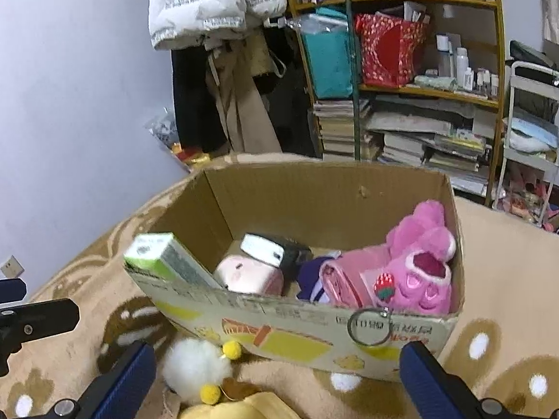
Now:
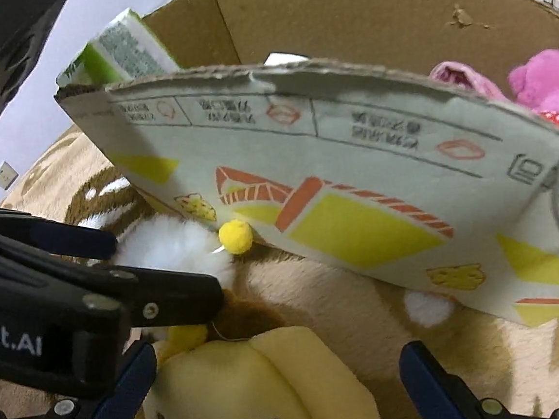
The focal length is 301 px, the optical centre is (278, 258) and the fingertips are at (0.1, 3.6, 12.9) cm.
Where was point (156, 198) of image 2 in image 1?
[182, 326]
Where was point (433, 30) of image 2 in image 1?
[347, 201]
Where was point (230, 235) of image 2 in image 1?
[229, 349]
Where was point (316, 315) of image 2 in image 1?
[280, 389]
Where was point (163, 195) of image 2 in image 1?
[188, 326]
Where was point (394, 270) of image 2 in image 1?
[319, 362]
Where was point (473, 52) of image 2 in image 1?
[374, 212]
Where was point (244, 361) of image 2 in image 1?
[240, 408]
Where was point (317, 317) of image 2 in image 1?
[280, 390]
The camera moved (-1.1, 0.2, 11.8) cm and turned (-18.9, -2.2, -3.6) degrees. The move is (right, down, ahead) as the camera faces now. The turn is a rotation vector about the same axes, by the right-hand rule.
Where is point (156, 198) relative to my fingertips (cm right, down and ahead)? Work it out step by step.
Same point in image 1: (182, 326)
Lens distortion: small
Corrected for the turn = (182, 326) rotated by (18.9, 2.2, 3.6) degrees = (195, 220)
Shift in x = 195 - 156 = 39 px
Pixels from centre = 195 - 278 = -83 px
Depth = (focal length · move right - pixels from centre · move ahead) / shift = (301 · (-1.1) - (-83) · 11.8) / 39 = (-331.1 - (-979.4)) / 39 = 648.3 / 39 = 16.6 cm
Right of the camera ≈ -7.3 cm
Down from the camera ≈ -3.6 cm
Offset = (right, down, depth) - fingertips = (-7.3, -3.6, 16.6) - (0.1, 3.6, 12.9) = (-7.4, -7.2, 3.7) cm
Between the fingers? no
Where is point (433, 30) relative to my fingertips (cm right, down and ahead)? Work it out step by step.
Same point in image 1: (347, 201)
Lens distortion: too large to triangulate
Depth by eye ≈ 12.2 cm
Right of the camera ≈ 9.3 cm
Down from the camera ≈ -13.6 cm
Offset = (right, down, depth) - fingertips = (9.3, -13.6, 12.2) - (0.1, 3.6, 12.9) = (9.2, -17.2, -0.7) cm
Between the fingers? no
